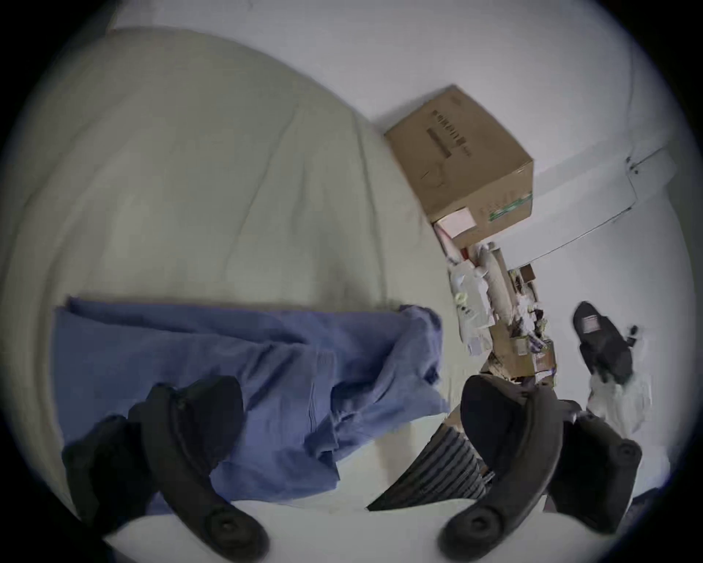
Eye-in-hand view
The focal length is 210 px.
Find the depth of the spot at column 211, row 215. (Unit: inches) Answer: 6.2 inches.
What's the z-distance of the spot at column 420, row 182 from the camera (inches)? Answer: 31.1 inches.
Work out whether the spot at column 343, row 392 or the spot at column 273, row 113 is the more distant one. Answer: The spot at column 273, row 113.
distance from camera to the spot at column 376, row 282 (inches)? Answer: 12.2 inches.
How much further away from here is the spot at column 294, row 114 than the spot at column 260, row 346 (inches)? Answer: 7.7 inches.
